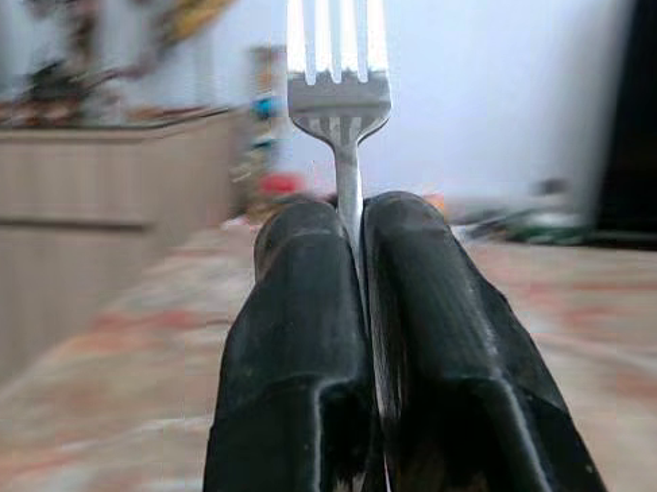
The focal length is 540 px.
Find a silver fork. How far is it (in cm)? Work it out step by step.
Location: (341, 111)
Opposite edges: (291, 118), (388, 113)
Span in pixels = √((388 - 291)² + (118 - 113)²) = 97 px
True span ≈ 2.0 cm
Distance = focal length · true span / span in pixels = 540 · 2.0 / 97 = 11.1 cm
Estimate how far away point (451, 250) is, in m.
0.07
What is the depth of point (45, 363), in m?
0.49
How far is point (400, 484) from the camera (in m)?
0.07
